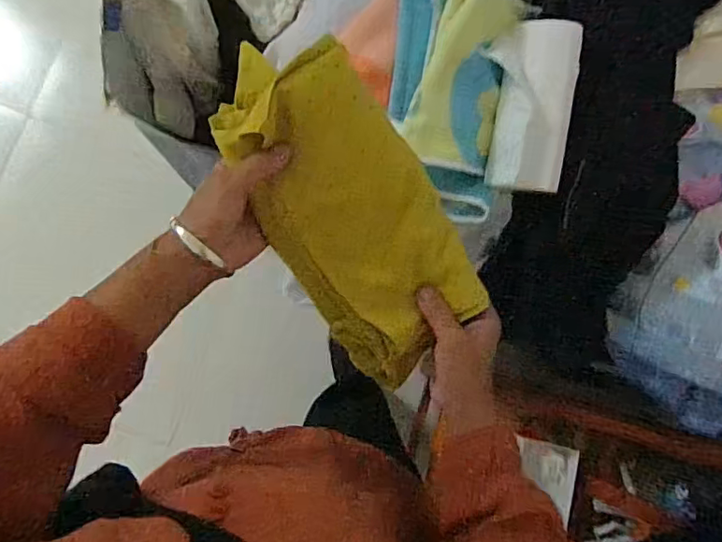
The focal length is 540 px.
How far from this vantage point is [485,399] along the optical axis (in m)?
0.450

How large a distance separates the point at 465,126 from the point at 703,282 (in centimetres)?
32.7

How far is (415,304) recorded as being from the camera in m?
0.456

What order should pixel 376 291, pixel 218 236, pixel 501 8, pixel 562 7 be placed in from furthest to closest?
pixel 562 7
pixel 501 8
pixel 376 291
pixel 218 236

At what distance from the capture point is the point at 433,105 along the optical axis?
559 millimetres

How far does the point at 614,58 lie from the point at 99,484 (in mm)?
742

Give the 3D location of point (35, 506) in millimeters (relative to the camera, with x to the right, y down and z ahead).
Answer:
(-203, 147, 335)

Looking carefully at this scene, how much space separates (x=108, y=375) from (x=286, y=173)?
19.2cm

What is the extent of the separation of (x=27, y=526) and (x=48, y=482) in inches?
1.02

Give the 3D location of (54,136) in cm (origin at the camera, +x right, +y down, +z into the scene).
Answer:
(-88.5, -38.8, 155.3)

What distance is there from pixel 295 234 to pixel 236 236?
47mm

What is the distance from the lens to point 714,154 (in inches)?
24.78

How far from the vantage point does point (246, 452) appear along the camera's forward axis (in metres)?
0.450

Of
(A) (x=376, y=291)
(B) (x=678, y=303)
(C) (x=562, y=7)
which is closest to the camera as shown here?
(A) (x=376, y=291)

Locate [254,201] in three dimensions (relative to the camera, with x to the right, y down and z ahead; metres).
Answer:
(-0.080, -0.053, 0.407)

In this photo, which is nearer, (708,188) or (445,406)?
(445,406)

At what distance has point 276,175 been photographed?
404 millimetres

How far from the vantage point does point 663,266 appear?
629 millimetres

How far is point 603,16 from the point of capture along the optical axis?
68.2 centimetres

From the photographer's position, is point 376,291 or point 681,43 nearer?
point 376,291

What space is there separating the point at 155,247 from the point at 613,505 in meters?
0.887

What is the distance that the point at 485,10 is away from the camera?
1.802ft

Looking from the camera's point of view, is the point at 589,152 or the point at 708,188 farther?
the point at 589,152
